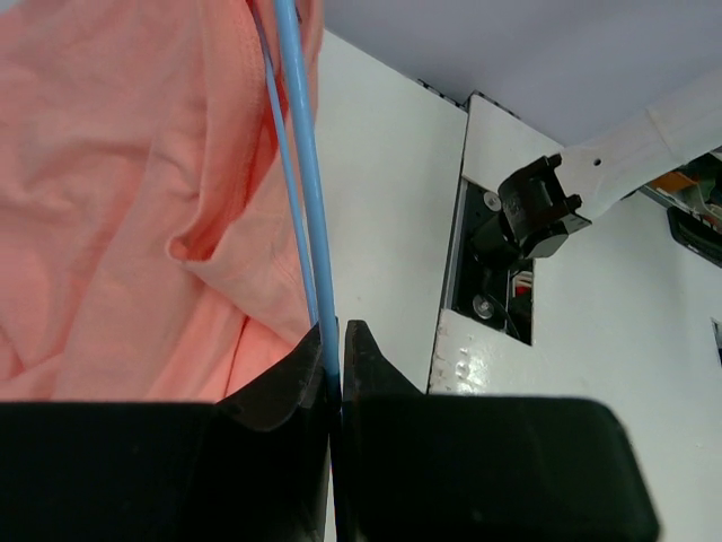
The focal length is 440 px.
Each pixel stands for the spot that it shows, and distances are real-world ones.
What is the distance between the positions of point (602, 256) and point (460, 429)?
734mm

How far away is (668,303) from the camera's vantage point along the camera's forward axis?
2.263ft

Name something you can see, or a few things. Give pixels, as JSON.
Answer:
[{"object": "hanger", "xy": [302, 169]}]

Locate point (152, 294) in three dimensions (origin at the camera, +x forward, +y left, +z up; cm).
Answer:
(30.2, 14.0, -1.1)

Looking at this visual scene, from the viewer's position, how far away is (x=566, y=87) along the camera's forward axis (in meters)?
0.658

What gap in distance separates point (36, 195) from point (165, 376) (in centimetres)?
16.7

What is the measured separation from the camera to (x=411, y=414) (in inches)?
1.30

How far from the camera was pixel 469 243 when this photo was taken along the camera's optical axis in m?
0.544

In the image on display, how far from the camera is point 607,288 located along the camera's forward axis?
25.11 inches

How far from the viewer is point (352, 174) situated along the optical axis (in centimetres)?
52.1

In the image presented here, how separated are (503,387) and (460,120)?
39.5 centimetres

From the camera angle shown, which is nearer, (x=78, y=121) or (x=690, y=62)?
(x=78, y=121)

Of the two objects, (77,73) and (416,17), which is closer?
(77,73)

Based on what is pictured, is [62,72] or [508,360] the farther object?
[508,360]

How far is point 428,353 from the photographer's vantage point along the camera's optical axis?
462 millimetres

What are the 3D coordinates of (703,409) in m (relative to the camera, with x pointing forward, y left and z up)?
(0.618, -0.492, -0.186)

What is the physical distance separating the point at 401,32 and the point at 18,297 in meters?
0.586

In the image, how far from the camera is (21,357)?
0.940 feet
